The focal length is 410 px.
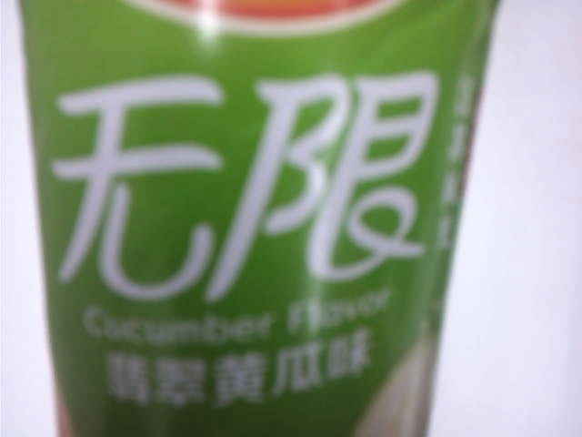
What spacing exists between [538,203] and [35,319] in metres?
0.369

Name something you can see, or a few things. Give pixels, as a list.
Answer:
- tub [255,228]

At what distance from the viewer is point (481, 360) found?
264 mm

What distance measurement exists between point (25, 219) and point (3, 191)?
0.030 m

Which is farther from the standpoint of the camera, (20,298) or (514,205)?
(20,298)

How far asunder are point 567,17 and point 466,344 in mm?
211

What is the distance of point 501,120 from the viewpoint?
258 mm

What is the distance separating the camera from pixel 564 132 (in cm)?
25.3

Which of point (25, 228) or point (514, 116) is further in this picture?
point (25, 228)

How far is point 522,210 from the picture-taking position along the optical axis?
0.846 ft

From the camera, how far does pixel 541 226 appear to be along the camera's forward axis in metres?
0.256

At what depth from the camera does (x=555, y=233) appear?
0.255 metres

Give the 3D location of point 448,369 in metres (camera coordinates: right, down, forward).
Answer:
(0.097, 0.096, 0.268)

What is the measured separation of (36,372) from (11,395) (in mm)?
32

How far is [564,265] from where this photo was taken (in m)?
0.255

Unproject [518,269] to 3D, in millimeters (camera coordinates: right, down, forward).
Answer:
(137, 31, 259)

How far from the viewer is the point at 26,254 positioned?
12.67 inches
